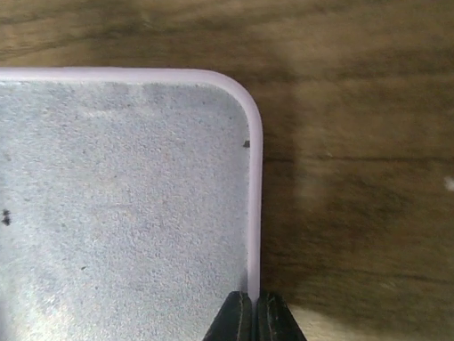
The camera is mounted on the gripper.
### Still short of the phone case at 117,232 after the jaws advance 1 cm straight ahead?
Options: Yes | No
Yes

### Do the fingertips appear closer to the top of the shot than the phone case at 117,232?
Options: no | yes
no

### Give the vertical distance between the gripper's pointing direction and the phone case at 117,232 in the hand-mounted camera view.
1.1 cm up.

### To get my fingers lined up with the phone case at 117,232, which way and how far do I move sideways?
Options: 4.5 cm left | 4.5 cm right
4.5 cm left

